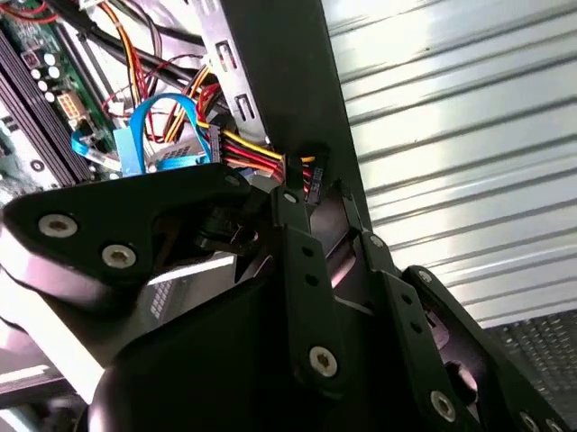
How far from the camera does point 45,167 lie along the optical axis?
328 mm

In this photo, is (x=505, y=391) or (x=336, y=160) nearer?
(x=505, y=391)

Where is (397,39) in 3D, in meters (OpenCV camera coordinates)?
(0.092, -0.147, 0.296)

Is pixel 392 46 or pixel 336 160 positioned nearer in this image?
pixel 336 160

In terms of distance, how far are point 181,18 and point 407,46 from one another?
0.615 feet

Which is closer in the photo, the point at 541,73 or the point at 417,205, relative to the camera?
the point at 541,73

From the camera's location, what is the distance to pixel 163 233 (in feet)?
0.302

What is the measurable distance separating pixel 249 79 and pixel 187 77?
0.113 meters

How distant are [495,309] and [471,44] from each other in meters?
0.333

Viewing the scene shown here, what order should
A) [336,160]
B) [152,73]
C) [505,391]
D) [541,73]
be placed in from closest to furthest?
1. [505,391]
2. [336,160]
3. [152,73]
4. [541,73]

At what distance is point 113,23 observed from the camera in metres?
0.246

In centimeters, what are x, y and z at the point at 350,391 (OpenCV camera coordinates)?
(1.2, 3.5, 7.0)

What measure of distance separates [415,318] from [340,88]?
0.328 ft

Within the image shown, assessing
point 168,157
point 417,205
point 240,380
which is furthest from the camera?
point 417,205

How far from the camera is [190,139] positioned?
31.8 centimetres

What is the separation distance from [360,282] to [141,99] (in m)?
0.205

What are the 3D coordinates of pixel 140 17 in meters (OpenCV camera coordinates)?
(-0.109, -0.146, 0.262)

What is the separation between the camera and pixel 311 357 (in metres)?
0.065

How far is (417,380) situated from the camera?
7.0 cm

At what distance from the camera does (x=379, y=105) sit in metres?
0.326

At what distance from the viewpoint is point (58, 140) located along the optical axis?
309 mm

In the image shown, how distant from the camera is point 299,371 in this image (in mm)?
61

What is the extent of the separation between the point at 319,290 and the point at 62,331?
0.171 feet
